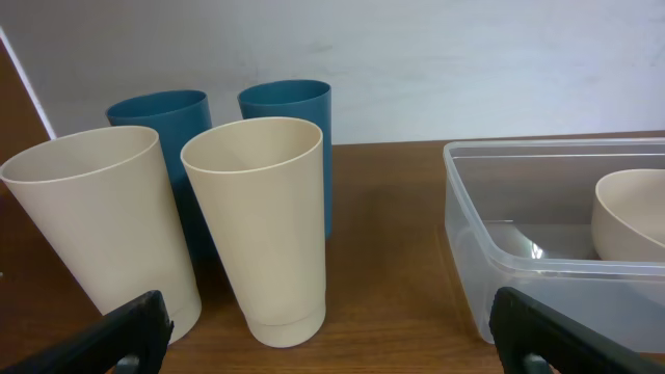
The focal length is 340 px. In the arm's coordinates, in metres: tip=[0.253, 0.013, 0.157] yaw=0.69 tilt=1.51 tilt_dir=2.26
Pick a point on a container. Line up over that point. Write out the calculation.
Container: pixel (521, 187)
Where the gripper would land: below the image
Error right in the image ≈ 0.200 m
Error up in the image ≈ 0.254 m
Image right, in the arm's axes = (cos(yaw), sin(yaw)) = (cos(0.69), sin(0.69)) = (0.771, 0.637)
Image up, in the arm's axes = (-sin(yaw), cos(yaw)) = (-0.637, 0.771)
Move = error right × image right + error up × image up = 0.200 × (0.771, 0.637) + 0.254 × (-0.637, 0.771) = (-0.008, 0.323) m
Target = tip + move = (0.253, 0.013) + (-0.008, 0.323) = (0.245, 0.336) m
Length of the move = √((-0.008)² + 0.323²) = 0.323 m
Lined up already (within 0.02 m)? 0.323 ≥ 0.02, so no
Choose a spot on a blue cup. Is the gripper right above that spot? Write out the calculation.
Blue cup: pixel (171, 112)
Where the gripper would land: below the image
Error right in the image ≈ -0.136 m
Error up in the image ≈ 0.211 m
Image right, in the arm's axes = (cos(yaw), sin(yaw)) = (cos(0.69), sin(0.69)) = (0.771, 0.637)
Image up, in the arm's axes = (-sin(yaw), cos(yaw)) = (-0.637, 0.771)
Move = error right × image right + error up × image up = -0.136 × (0.771, 0.637) + 0.211 × (-0.637, 0.771) = (-0.239, 0.076) m
Target = tip + move = (0.253, 0.013) + (-0.239, 0.076) = (0.014, 0.089) m
Length of the move = √((-0.239)² + 0.076²) = 0.251 m
Lined up (within 0.02 m)? 0.251 ≥ 0.02, so no
